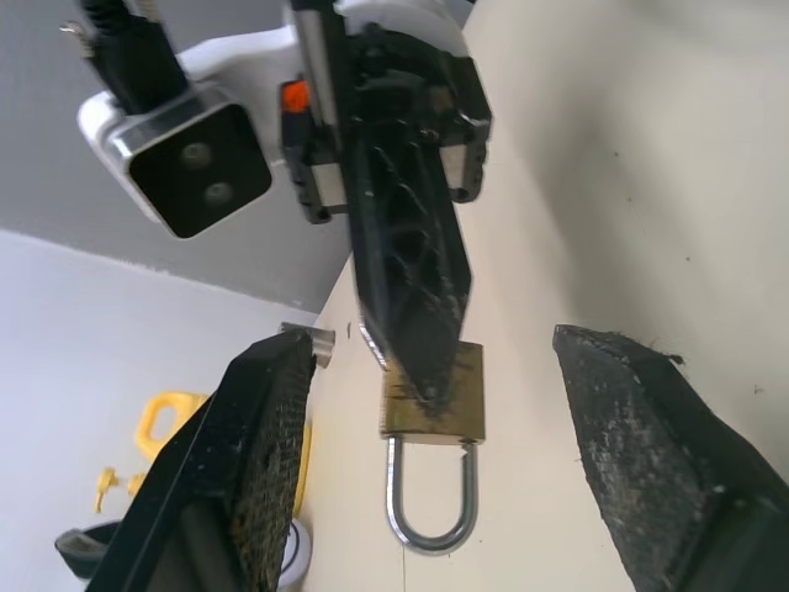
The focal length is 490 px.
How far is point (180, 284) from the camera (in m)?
0.856
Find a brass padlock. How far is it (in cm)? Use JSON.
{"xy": [412, 422], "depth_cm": 11.7}
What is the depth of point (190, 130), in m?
0.142
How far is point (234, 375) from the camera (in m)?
0.076
